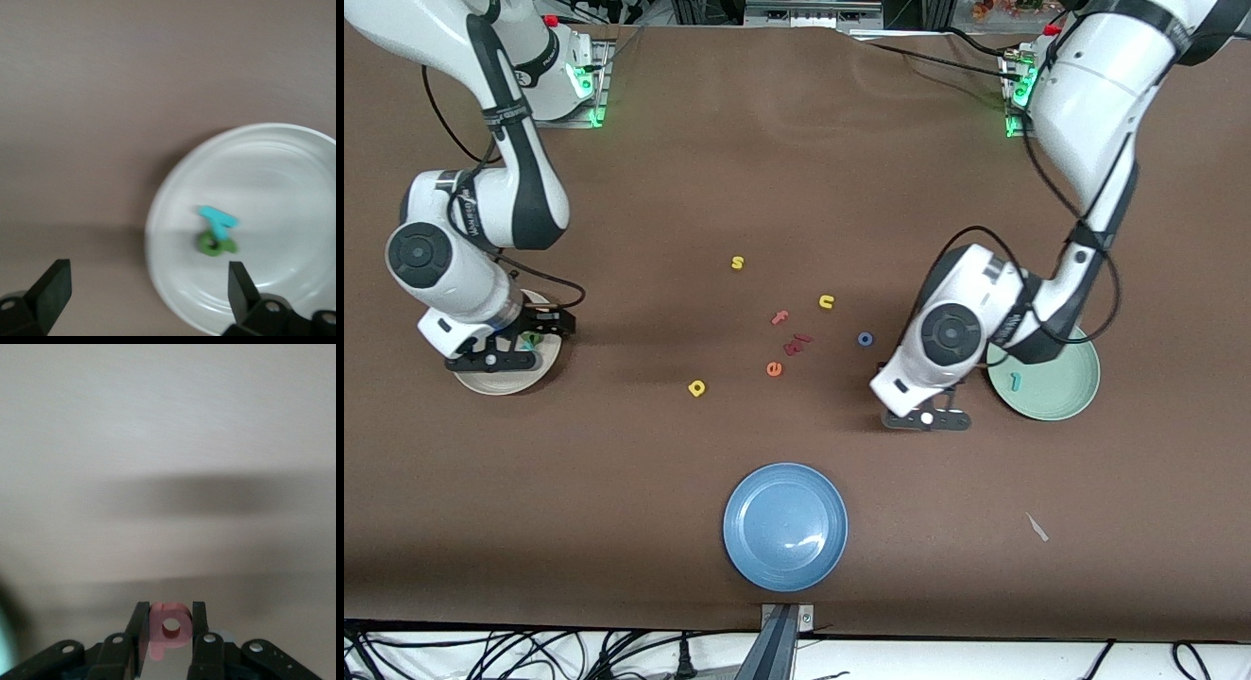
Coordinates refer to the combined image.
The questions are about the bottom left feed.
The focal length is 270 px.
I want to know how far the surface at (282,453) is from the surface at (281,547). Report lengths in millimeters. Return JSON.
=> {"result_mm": 66}
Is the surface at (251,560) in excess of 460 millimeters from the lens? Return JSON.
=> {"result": false}
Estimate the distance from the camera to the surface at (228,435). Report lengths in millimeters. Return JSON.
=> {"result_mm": 177}
